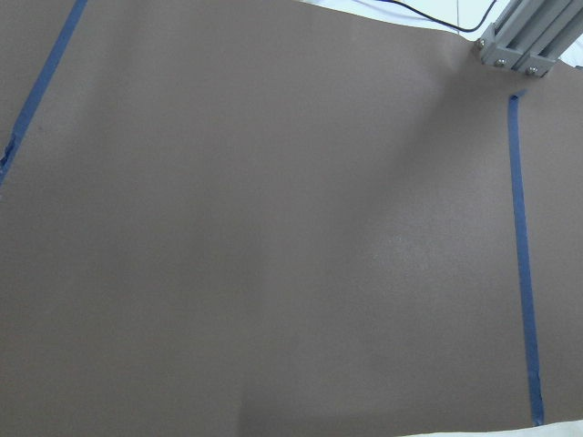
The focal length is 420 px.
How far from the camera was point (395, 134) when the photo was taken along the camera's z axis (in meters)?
0.365

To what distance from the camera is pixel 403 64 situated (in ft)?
1.304

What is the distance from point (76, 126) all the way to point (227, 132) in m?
0.113

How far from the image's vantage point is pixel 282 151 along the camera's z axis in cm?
34.1

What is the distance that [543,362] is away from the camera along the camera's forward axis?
1.000 ft

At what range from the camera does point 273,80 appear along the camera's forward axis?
0.367 m

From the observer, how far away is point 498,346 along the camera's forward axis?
30.5cm

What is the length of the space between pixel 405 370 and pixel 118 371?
186mm

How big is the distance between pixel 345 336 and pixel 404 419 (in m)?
0.064

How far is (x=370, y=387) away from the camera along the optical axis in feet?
0.918

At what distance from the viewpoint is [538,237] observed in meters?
0.347

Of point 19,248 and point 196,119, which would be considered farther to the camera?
point 196,119

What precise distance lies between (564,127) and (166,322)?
1.287 feet

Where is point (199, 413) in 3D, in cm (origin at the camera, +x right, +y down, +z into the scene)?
(-5.6, 11.8, 25.9)

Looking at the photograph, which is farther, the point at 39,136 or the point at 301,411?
the point at 39,136

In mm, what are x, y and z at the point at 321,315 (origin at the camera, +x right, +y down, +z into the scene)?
(20, 66, 294)

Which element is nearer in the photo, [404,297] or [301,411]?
[301,411]

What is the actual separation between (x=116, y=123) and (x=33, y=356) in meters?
0.174

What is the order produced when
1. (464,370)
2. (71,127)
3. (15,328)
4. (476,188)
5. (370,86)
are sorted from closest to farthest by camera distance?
(15,328) → (464,370) → (71,127) → (476,188) → (370,86)

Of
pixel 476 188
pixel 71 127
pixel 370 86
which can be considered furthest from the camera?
pixel 370 86

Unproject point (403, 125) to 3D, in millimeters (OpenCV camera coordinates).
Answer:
(97, -84, 370)

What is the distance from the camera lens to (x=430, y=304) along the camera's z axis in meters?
0.309

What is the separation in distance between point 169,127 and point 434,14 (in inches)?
17.17
